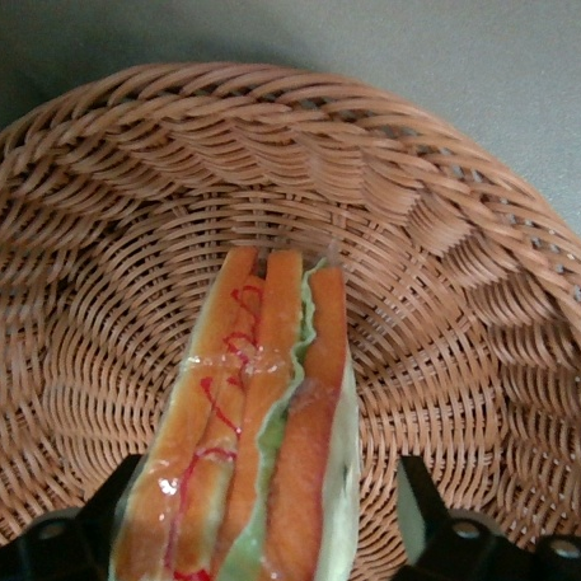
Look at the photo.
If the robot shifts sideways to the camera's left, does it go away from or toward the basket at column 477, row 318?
away from
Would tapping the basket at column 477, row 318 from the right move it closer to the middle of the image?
yes
